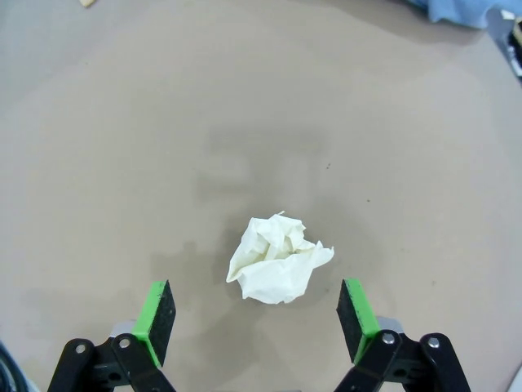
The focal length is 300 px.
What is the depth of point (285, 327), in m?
0.204
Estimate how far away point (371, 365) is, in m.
0.076
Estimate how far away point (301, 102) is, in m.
0.195
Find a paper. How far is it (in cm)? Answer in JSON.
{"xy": [274, 261], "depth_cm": 17.4}
